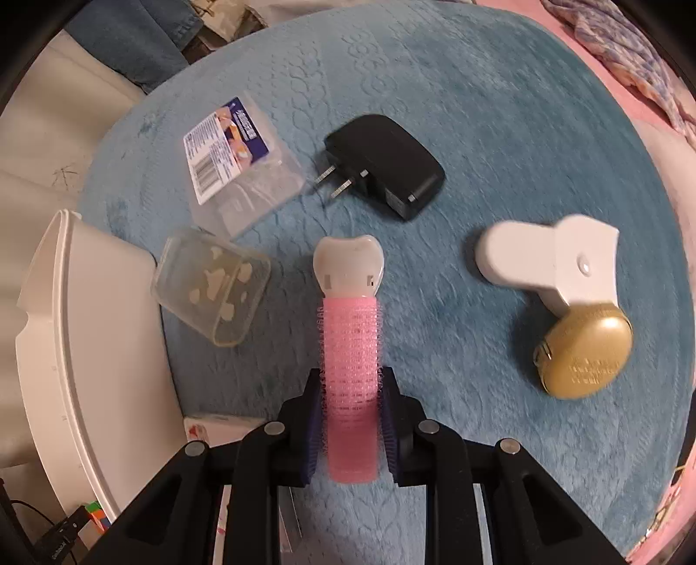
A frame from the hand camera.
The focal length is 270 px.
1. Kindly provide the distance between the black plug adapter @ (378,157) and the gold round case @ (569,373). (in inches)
5.2 in.
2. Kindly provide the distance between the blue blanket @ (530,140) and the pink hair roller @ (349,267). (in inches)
5.7 in.
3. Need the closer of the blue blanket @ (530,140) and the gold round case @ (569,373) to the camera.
The gold round case.
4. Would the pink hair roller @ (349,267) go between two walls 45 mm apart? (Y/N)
Y.
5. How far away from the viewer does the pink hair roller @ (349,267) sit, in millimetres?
105 mm.
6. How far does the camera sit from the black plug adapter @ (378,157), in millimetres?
109 mm.
